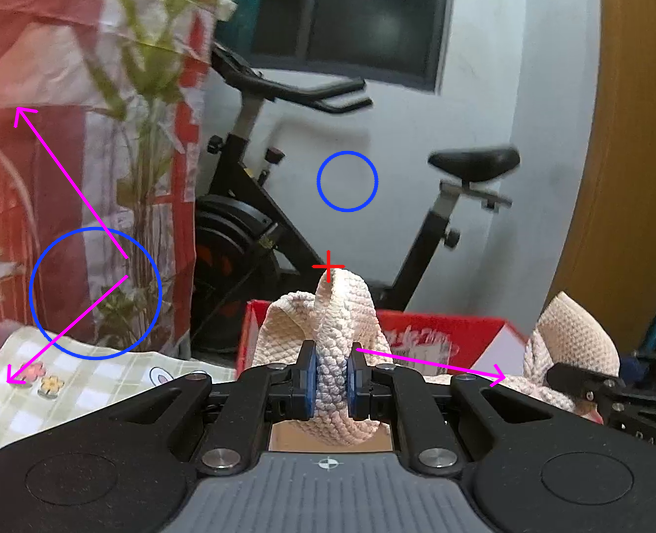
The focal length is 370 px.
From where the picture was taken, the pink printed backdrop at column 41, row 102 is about 14in away.
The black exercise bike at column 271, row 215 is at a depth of 40in.
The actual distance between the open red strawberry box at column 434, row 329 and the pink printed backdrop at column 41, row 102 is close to 24in.
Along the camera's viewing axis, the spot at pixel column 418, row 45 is 46in out.
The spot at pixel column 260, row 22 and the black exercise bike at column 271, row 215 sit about 35in from each other.
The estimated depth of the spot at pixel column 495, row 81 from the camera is 41in.
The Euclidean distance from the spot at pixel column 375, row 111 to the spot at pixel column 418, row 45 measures 14in.
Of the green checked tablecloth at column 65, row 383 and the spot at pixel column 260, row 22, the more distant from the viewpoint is the spot at pixel column 260, row 22.
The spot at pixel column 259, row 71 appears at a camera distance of 47in.
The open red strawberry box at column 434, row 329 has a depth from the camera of 16in.
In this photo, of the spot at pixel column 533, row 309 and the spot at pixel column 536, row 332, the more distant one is the spot at pixel column 533, row 309.
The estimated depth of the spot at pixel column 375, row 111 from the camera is 45in.
